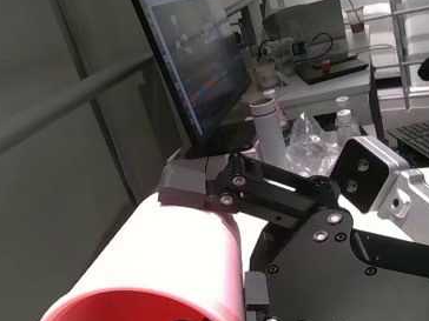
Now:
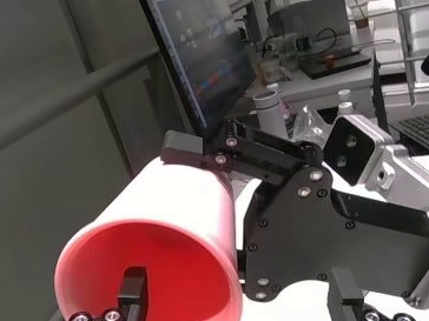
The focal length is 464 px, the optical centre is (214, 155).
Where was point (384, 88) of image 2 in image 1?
[380, 93]
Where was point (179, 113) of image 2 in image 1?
[174, 119]
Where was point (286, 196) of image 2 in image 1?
[301, 241]
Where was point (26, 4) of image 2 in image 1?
[17, 7]
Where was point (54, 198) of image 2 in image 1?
[45, 207]
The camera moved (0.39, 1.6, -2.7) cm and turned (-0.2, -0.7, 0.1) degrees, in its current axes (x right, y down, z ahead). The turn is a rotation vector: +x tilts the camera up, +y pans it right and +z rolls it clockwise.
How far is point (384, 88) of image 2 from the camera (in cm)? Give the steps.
Same point in image 1: (380, 93)
Lens distortion: small
Without the rotation = (380, 93) rotated by (0.2, 0.7, -0.1) degrees = (386, 91)
Parallax in y = 91 - 88 = 3 px, too small to triangulate
Estimated depth: about 318.6 cm
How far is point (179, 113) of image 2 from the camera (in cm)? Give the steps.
Same point in image 1: (174, 119)
Lens distortion: small
Without the rotation = (174, 119) rotated by (0.2, 0.7, -0.1) degrees = (180, 117)
Parallax in y = 117 - 113 = 4 px, too small to triangulate
Estimated depth: about 153.2 cm
